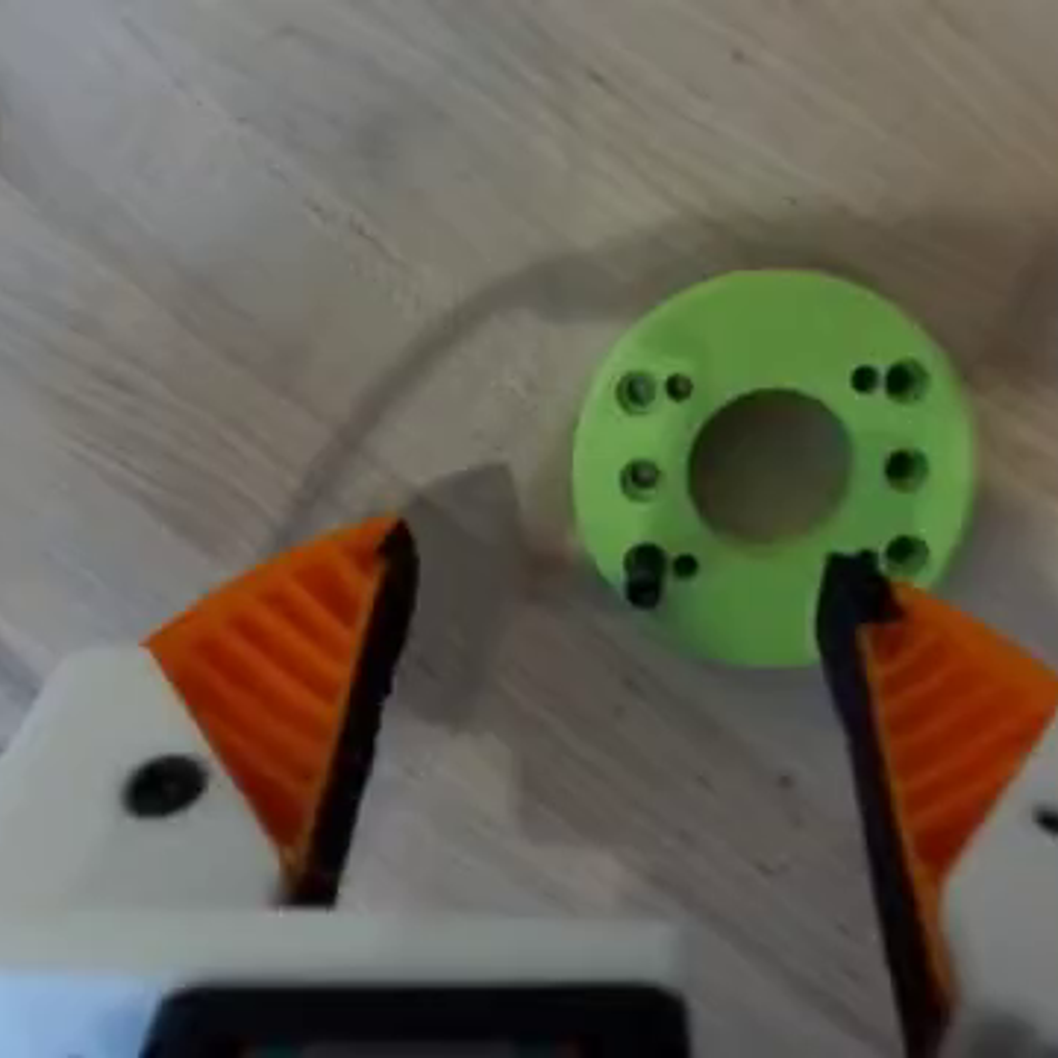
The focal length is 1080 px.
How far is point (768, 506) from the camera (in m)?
0.251
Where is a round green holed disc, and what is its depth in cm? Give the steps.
Pixel: (765, 333)
Edges: (601, 567), (939, 353)
Size in pixels = sqrt((939 - 601)**2 + (567 - 353)**2) = 400 px
True size ~ 8.6 cm
Depth = focal length * true size / size in pixels = 1080 * 8.6 / 400 = 23.2 cm
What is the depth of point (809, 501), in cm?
25.0
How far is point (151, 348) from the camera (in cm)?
25.9
